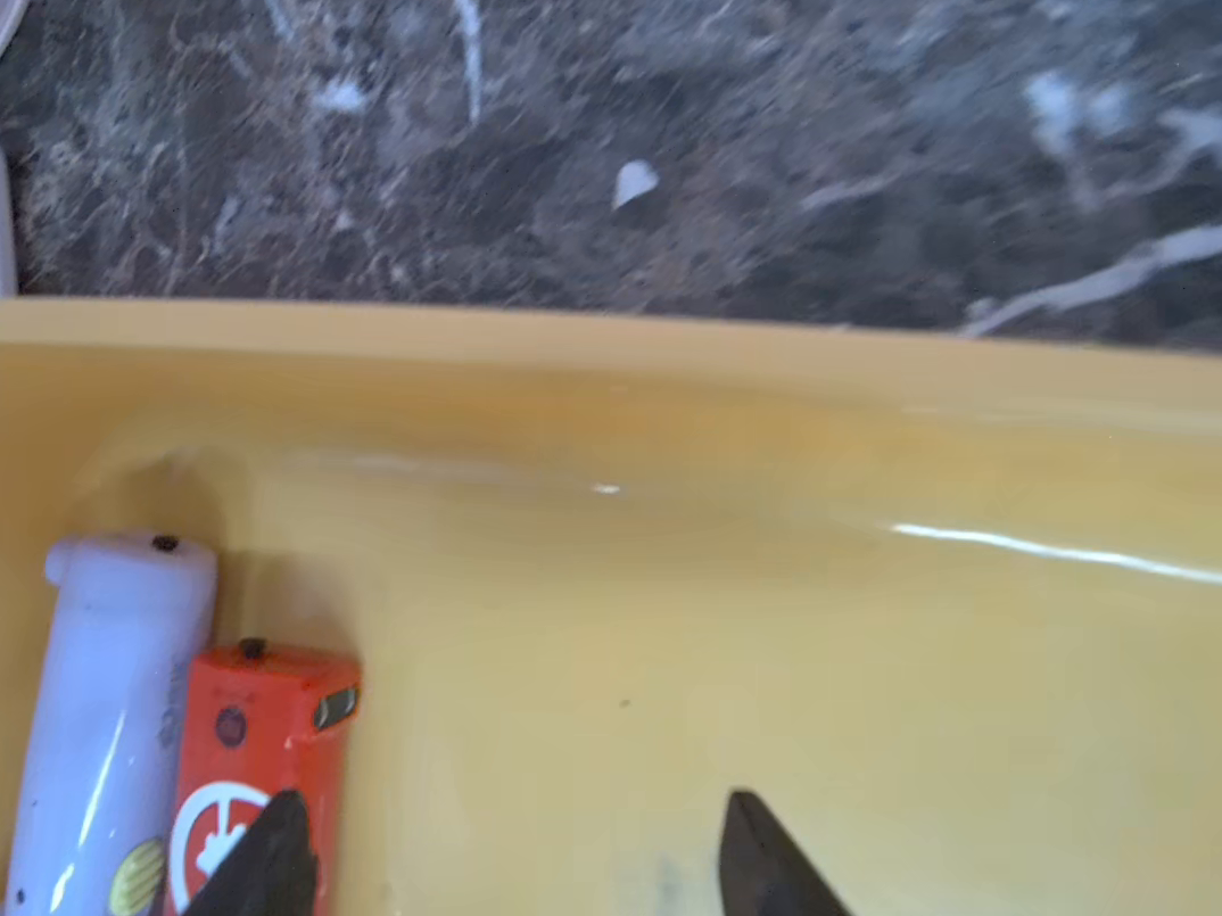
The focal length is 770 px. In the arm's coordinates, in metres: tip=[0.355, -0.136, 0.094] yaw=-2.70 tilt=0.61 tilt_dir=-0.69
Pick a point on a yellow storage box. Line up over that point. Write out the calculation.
Yellow storage box: at (743, 613)
Where the gripper would land: (618, 662)
Gap right in the picture ≈ 0.027 m
Gap up in the picture ≈ 0.011 m
Picture right, in the arm's axes = (cos(yaw), sin(yaw)) = (cos(-2.70), sin(-2.70)) = (-0.904, -0.427)
Picture up, in the arm's axes = (-sin(yaw), cos(yaw)) = (0.427, -0.904)
Move = gap right × picture right + gap up × picture up = 0.027 × (-0.904, -0.427) + 0.011 × (0.427, -0.904) = (-0.020, -0.021) m
New position = tip + move = (0.355, -0.136) + (-0.020, -0.021) = (0.335, -0.157) m
Distance to move = √((-0.020)² + (-0.021)²) = 0.029 m
Lined up before the move (within 0.02 m)? 0.029 ≥ 0.02, so no
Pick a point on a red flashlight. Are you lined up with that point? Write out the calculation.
Red flashlight: at (261, 721)
Where the gripper would land: (618, 662)
Gap right in the picture ≈ -0.077 m
Gap up in the picture ≈ -0.012 m
Picture right, in the arm's axes = (cos(yaw), sin(yaw)) = (cos(-2.70), sin(-2.70)) = (-0.904, -0.427)
Picture up, in the arm's axes = (-sin(yaw), cos(yaw)) = (0.427, -0.904)
Move = gap right × picture right + gap up × picture up = -0.077 × (-0.904, -0.427) + (-0.012) × (0.427, -0.904) = (0.064, 0.044) m
New position = tip + move = (0.355, -0.136) + (0.064, 0.044) = (0.419, -0.092) m
Distance to move = √(0.064² + 0.044²) = 0.078 m
Lined up (within 0.02 m)? 0.078 ≥ 0.02, so no
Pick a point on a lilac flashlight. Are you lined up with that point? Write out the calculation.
Lilac flashlight: at (108, 743)
Where the gripper would land: (618, 662)
Gap right in the picture ≈ -0.116 m
Gap up in the picture ≈ -0.019 m
Picture right, in the arm's axes = (cos(yaw), sin(yaw)) = (cos(-2.70), sin(-2.70)) = (-0.904, -0.427)
Picture up, in the arm's axes = (-sin(yaw), cos(yaw)) = (0.427, -0.904)
Move = gap right × picture right + gap up × picture up = -0.116 × (-0.904, -0.427) + (-0.019) × (0.427, -0.904) = (0.097, 0.067) m
New position = tip + move = (0.355, -0.136) + (0.097, 0.067) = (0.452, -0.069) m
Distance to move = √(0.097² + 0.067²) = 0.118 m
Lined up (within 0.02 m)? 0.118 ≥ 0.02, so no
